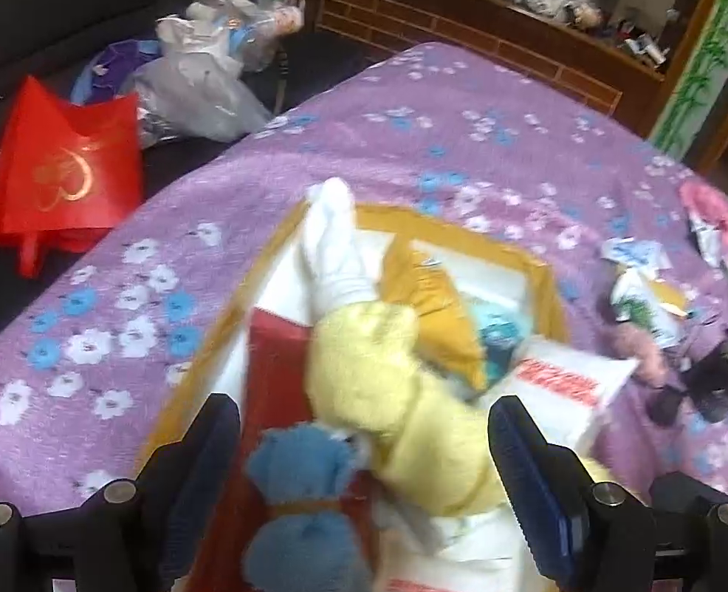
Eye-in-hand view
How much depth separates the spot at 443,284 from the spot at 239,247, in m?
Measured from the camera, the spot at 239,247 sits behind the spot at 443,284 by 0.086 m.
What distance is the spot at 583,369 from the camera at, in m?
The spot at 583,369 lies at roughly 0.222 m from the camera.
What is the depth value of the spot at 370,5, in m?
The spot at 370,5 has a depth from the camera of 1.192 m.
What's the range from the camera to the spot at 627,268, in m?
From the lens, the spot at 627,268 is about 0.370 m away.
Compared with the spot at 671,532, is the spot at 71,356 closer to the camera?
no
